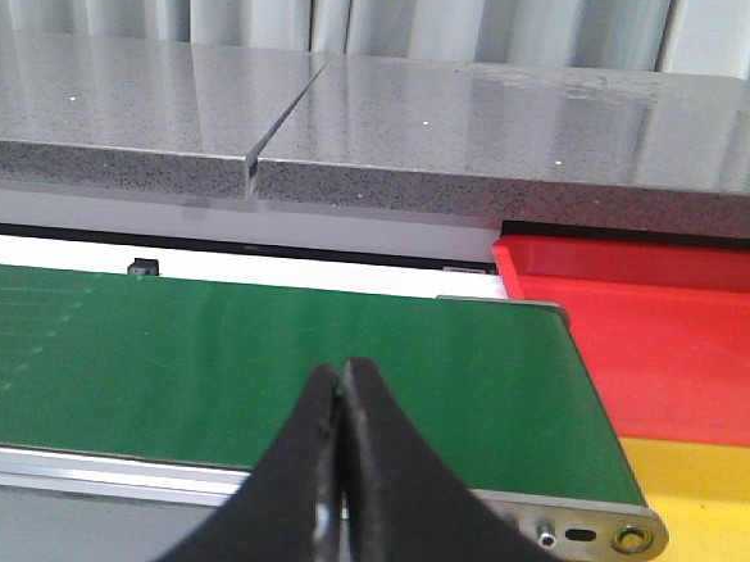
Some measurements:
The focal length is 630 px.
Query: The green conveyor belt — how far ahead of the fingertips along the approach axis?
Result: Approximately 7 inches
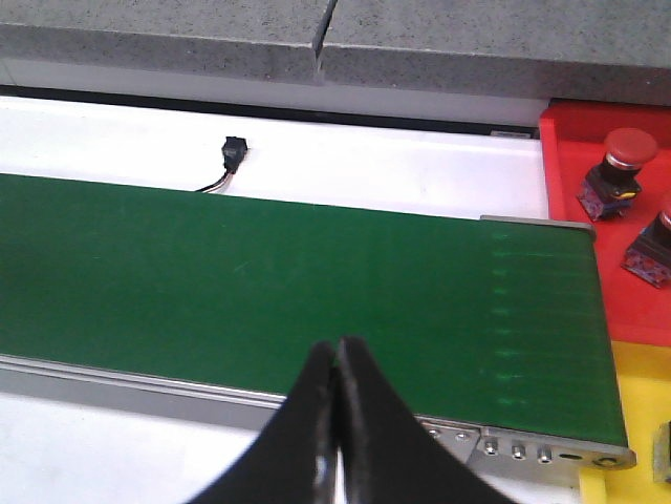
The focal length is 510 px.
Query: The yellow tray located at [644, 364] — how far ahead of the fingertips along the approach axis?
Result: Approximately 8 inches
